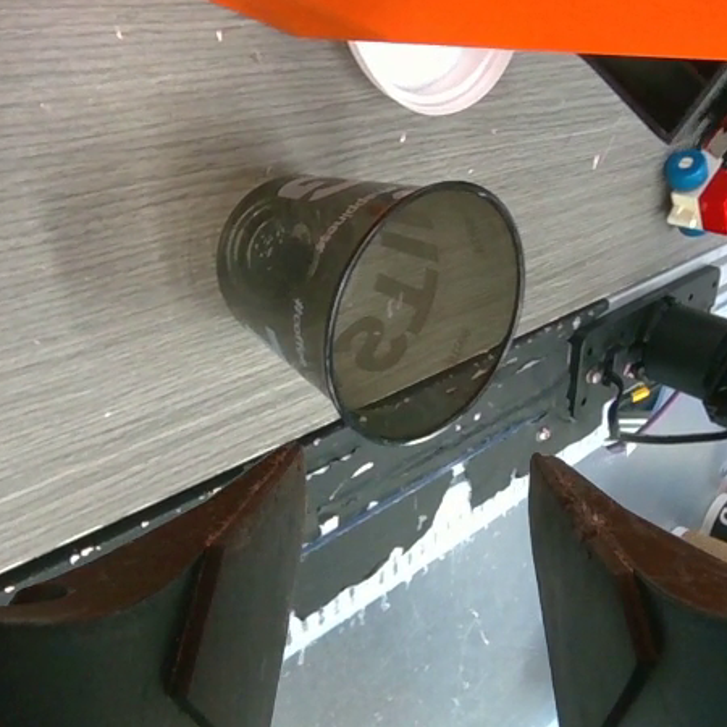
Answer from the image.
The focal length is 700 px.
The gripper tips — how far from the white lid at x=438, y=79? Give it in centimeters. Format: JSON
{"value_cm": 22}
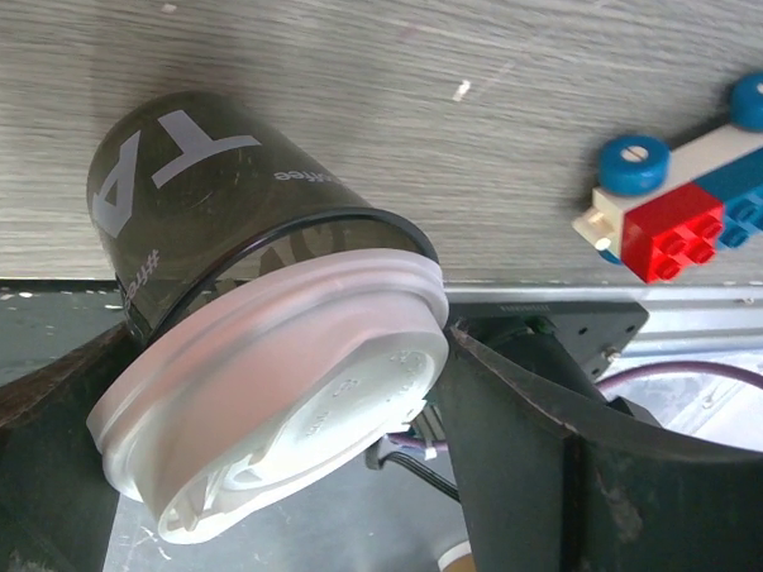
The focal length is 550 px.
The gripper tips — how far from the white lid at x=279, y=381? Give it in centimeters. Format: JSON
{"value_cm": 5}
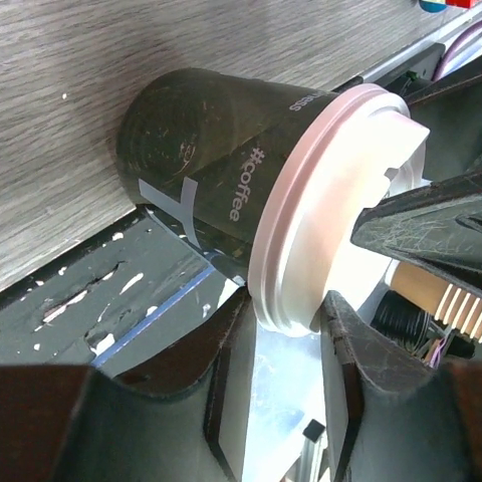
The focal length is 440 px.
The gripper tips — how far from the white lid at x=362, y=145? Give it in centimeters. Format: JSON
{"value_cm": 6}
